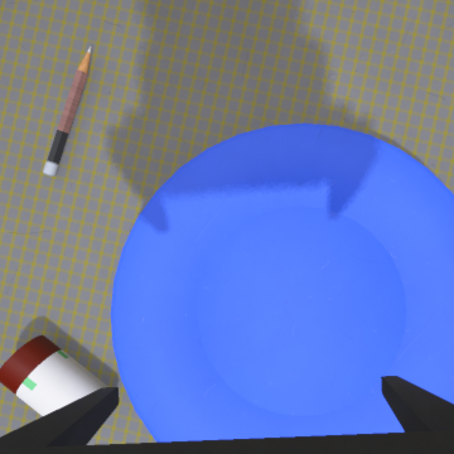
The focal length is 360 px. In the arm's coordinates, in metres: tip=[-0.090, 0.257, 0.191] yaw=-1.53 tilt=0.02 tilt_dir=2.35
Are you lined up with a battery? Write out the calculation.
Battery: at (47, 376)
Where the gripper would land: (263, 310)
Offset right in the image: about -0.130 m
Offset up in the image: about -0.030 m
Image right, in the arm's axes = (cos(yaw), sin(yaw)) = (cos(-1.53), sin(-1.53)) = (0.041, -0.999)
Image up, in the arm's axes = (-sin(yaw), cos(yaw)) = (0.999, 0.041)
Move = offset right * image right + offset up * image up = -0.130 * (0.041, -0.999) + (-0.030) * (0.999, 0.041) = (-0.035, 0.129) m
Goal = tip + move = (-0.090, 0.257) + (-0.035, 0.129) = (-0.125, 0.386) m
Length of the move = sqrt((-0.035)^2 + 0.129^2) = 0.134 m
Lined up (within 0.02 m)? 0.134 >= 0.02, so no
